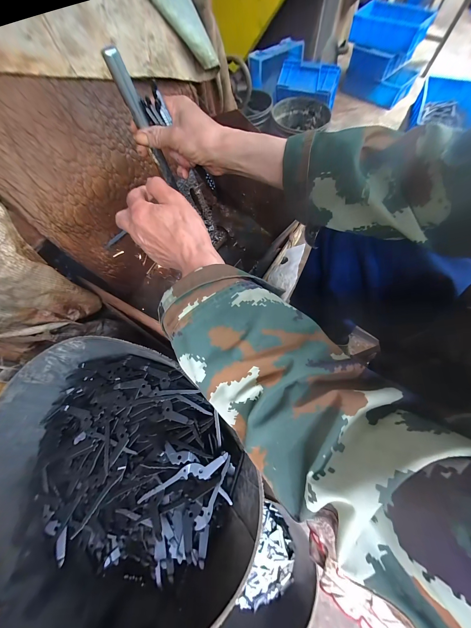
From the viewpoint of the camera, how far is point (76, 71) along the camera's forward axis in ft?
1.012

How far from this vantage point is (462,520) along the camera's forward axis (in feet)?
0.336

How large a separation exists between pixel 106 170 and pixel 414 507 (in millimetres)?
511

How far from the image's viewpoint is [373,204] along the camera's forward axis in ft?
0.834

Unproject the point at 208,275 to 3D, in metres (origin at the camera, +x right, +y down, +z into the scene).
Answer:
(-0.027, -0.038, 0.219)

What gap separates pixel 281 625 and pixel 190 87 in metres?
1.507

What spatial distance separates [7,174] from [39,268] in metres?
0.115

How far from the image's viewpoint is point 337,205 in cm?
27.3

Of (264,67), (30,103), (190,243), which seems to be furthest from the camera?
(264,67)

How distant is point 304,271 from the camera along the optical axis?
1.693 ft

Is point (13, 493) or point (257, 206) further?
point (257, 206)

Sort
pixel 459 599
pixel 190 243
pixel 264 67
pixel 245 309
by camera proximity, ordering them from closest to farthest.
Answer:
1. pixel 459 599
2. pixel 245 309
3. pixel 190 243
4. pixel 264 67

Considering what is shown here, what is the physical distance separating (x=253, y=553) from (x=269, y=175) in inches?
19.12

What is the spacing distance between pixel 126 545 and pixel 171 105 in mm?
647

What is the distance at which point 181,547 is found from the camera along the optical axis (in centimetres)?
33.8

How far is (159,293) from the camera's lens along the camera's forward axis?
0.565m

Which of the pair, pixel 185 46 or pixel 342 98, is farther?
pixel 342 98

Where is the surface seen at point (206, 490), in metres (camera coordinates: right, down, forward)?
(-0.045, 0.272, 0.345)

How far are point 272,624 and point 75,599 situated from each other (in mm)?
826

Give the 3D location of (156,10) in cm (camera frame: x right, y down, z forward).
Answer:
(-12.7, -48.9, 36.0)

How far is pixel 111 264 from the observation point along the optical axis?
46.1 cm

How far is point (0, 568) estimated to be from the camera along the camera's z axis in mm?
305

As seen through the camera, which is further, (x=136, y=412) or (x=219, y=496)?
(x=136, y=412)
